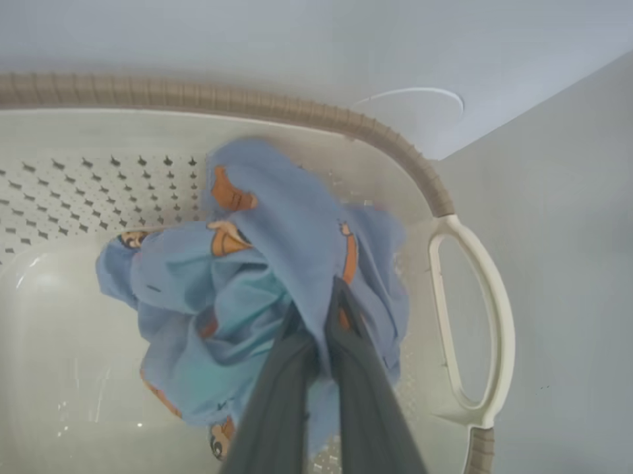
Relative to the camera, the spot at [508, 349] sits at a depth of 6 inches.
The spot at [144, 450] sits 9 inches from the camera.
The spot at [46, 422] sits 8 inches from the camera.
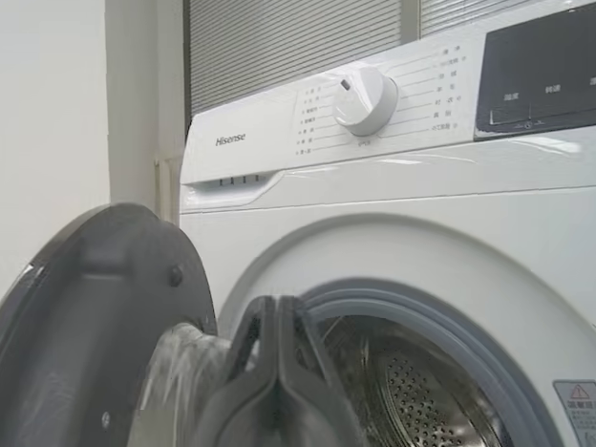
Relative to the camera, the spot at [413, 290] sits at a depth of 15 inches.
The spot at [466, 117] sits 14 inches from the camera.
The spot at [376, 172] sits 16 inches from the camera.
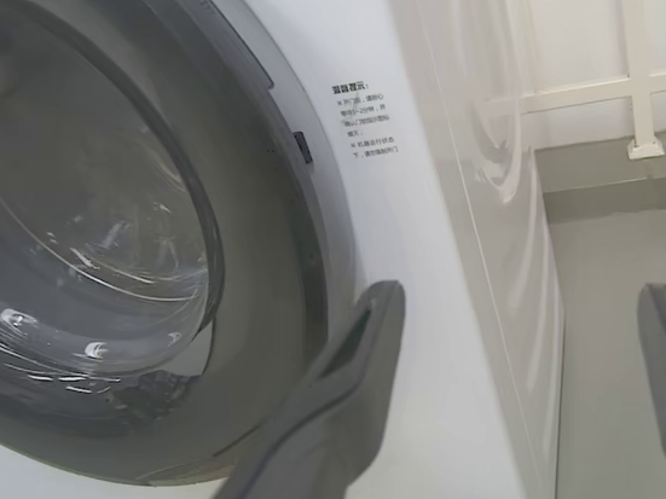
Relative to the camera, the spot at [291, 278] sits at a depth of 14 inches.
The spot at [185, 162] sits 15 inches from the camera.
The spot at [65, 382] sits 21 inches from the camera.
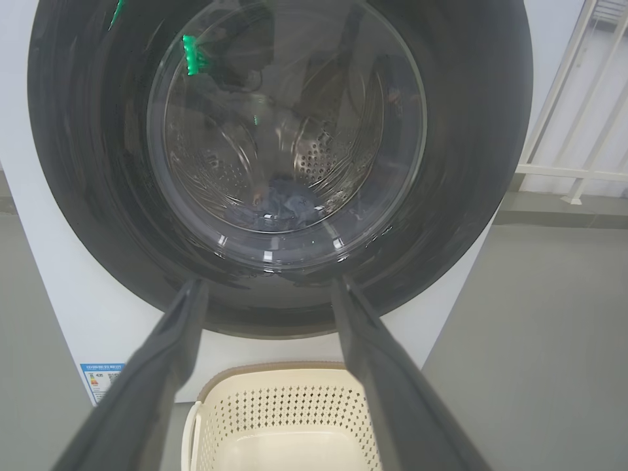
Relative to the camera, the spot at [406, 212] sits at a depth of 15 inches.
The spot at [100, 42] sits 9 inches from the camera.
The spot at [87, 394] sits 20 inches from the camera.
